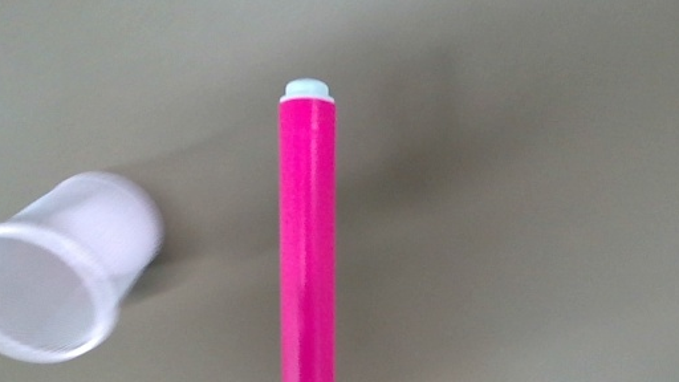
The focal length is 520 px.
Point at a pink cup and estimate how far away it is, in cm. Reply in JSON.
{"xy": [45, 267], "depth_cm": 35.6}
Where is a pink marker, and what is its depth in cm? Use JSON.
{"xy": [309, 272], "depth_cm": 13.0}
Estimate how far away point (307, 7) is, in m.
0.30
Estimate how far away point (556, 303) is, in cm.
39.9
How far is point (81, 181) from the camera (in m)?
0.34
